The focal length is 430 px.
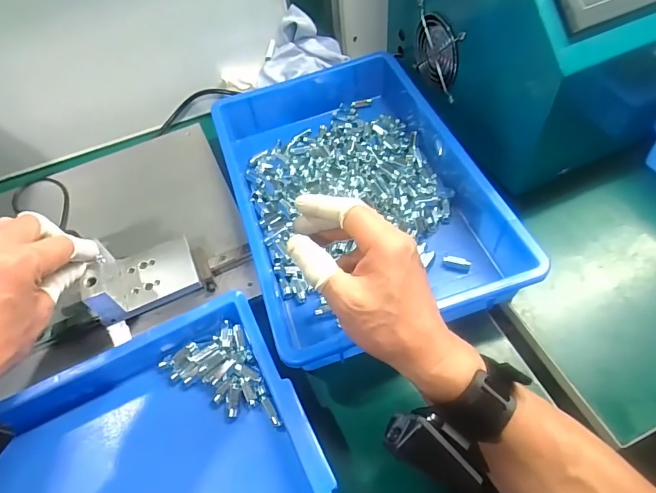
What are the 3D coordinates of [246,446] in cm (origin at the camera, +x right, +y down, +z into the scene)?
(-6.9, 16.9, 36.4)

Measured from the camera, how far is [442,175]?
0.500 meters

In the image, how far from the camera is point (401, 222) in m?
0.458

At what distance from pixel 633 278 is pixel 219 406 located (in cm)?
41.2

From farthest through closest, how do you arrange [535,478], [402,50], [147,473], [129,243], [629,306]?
[402,50]
[129,243]
[629,306]
[147,473]
[535,478]

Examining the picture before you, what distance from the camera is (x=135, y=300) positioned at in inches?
15.32

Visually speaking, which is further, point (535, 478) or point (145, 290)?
point (145, 290)

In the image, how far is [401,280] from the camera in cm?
28.9

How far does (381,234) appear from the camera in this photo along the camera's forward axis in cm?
29.5

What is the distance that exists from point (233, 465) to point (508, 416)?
0.222 m

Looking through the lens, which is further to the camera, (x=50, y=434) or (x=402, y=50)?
(x=402, y=50)

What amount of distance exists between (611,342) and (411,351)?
0.736ft

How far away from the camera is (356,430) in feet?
1.197

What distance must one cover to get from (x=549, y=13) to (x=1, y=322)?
0.467 meters

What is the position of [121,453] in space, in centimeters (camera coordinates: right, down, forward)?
(-17.8, 17.8, 37.1)

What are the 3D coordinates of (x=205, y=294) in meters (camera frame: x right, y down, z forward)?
(-0.120, 0.047, 0.422)

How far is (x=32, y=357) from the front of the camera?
0.395 metres

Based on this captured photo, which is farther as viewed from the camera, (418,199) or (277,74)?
(277,74)

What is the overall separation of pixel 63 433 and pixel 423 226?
0.392m

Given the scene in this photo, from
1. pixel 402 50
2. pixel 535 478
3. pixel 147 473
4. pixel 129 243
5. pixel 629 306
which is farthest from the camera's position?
pixel 402 50

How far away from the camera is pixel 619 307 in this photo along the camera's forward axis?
401mm

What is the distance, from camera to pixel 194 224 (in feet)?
1.575

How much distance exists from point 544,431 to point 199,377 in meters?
0.281
